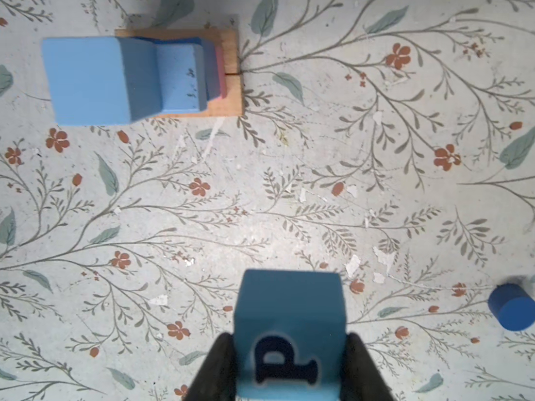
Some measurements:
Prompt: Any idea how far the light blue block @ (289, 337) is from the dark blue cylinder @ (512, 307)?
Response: Approximately 0.245 m.

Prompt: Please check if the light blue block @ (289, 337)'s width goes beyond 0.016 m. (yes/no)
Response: yes

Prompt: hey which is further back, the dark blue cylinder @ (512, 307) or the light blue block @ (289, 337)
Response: the dark blue cylinder

